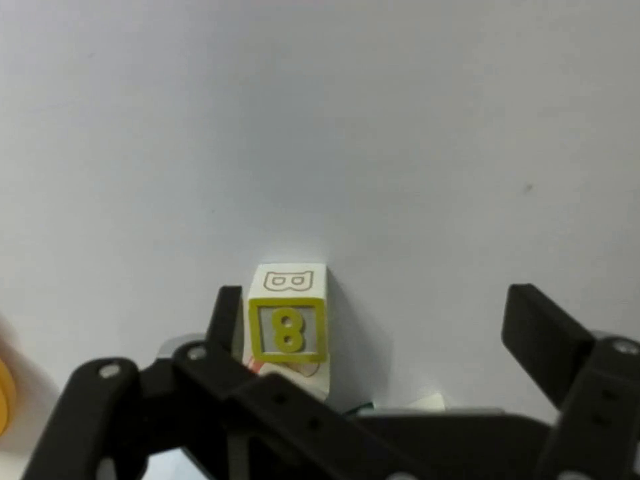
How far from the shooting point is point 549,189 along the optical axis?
0.193m

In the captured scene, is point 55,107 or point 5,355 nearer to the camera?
point 55,107

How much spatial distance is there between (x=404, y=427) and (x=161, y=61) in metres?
0.155

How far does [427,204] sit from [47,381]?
0.691 ft

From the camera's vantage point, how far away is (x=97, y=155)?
0.197m

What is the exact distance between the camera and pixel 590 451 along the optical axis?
7.8 centimetres

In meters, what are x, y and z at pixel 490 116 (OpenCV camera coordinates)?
(0.062, -0.045, 0.183)

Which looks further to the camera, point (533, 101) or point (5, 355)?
point (5, 355)

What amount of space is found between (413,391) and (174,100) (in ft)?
0.550

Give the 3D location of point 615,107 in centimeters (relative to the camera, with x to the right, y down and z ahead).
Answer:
(10.3, -4.7, 18.0)

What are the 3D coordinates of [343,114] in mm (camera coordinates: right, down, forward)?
(9, -47, 186)

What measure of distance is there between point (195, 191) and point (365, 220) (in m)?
0.071

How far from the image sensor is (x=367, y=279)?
21.2 cm

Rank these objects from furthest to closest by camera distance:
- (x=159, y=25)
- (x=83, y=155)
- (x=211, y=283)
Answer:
(x=211, y=283) → (x=83, y=155) → (x=159, y=25)

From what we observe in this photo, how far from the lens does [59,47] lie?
0.181 metres

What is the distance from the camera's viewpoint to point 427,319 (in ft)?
0.716

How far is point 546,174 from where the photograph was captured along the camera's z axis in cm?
19.1

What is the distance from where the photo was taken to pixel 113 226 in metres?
0.209

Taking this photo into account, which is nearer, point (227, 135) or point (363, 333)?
point (227, 135)

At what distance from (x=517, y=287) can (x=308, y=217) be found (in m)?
0.084

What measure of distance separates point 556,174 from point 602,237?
0.108 ft

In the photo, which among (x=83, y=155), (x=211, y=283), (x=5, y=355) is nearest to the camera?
(x=83, y=155)

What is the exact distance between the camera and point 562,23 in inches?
6.71
